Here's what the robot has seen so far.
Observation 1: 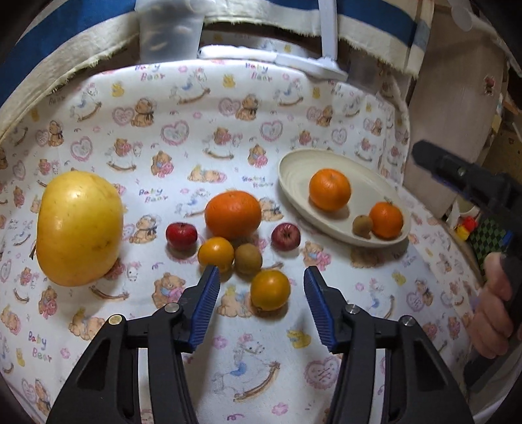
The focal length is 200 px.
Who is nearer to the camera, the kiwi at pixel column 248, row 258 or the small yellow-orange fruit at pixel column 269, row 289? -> small yellow-orange fruit
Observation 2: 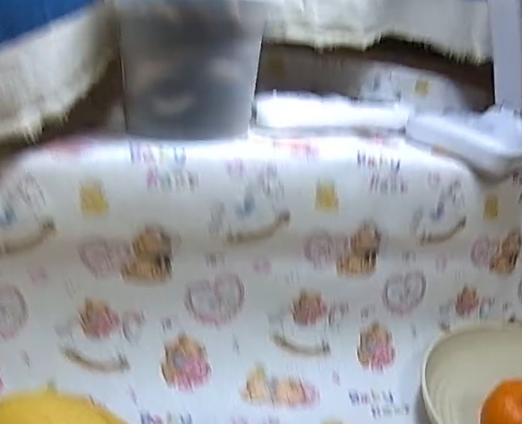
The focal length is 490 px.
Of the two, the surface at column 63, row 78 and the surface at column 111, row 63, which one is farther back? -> surface at column 111, row 63
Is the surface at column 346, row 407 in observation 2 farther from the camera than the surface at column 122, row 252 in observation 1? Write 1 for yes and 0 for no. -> 1
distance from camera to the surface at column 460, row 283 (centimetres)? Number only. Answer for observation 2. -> 34.0
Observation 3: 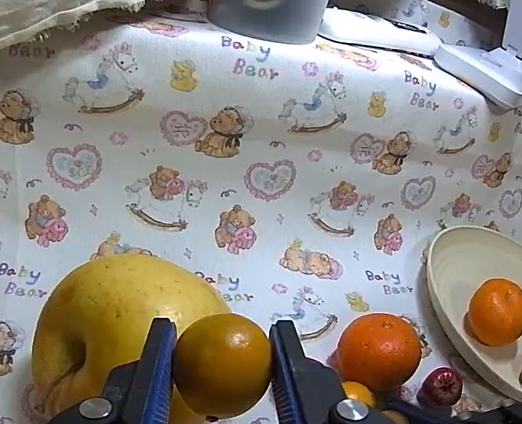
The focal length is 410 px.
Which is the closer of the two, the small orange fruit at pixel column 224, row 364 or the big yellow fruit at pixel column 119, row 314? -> small orange fruit
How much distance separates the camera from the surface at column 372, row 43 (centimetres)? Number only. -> 29.4
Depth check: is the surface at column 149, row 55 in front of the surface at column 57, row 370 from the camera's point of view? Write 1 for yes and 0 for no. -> 0
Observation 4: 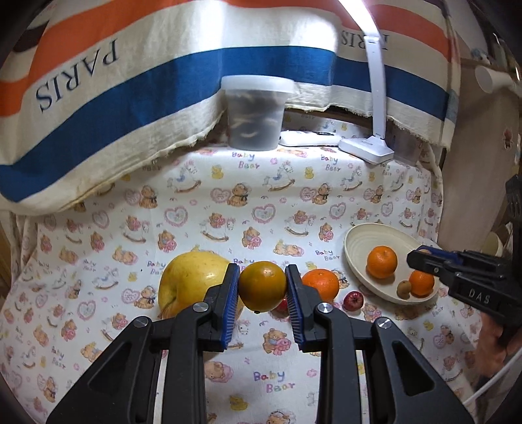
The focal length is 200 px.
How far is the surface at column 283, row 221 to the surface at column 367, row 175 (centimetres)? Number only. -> 17.1
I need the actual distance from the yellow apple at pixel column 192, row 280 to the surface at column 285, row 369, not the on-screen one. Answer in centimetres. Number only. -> 12.9
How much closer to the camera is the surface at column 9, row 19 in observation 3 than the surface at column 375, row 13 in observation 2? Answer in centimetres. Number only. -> 15.9
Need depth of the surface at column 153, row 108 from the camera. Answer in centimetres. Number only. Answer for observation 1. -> 18.2
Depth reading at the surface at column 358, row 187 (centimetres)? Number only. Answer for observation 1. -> 27.9
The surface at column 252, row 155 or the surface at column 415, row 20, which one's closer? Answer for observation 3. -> surface at column 252, row 155
